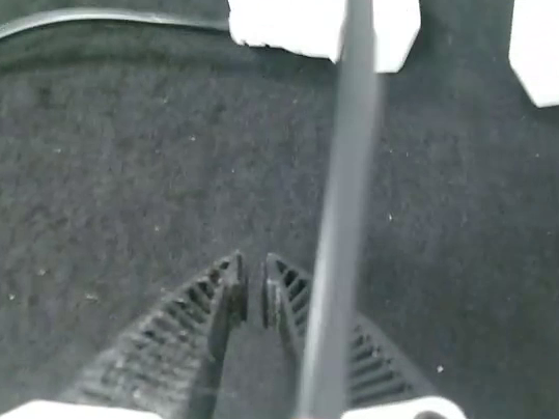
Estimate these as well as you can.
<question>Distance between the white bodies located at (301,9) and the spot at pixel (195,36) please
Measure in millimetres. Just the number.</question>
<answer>41</answer>
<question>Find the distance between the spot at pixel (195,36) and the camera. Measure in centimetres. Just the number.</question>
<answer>17.1</answer>
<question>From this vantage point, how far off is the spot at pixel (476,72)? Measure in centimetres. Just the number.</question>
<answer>16.8</answer>
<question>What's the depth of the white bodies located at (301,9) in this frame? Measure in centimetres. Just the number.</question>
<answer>15.4</answer>
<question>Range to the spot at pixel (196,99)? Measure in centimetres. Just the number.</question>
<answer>16.5</answer>
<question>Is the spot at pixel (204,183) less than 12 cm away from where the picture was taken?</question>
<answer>No.</answer>
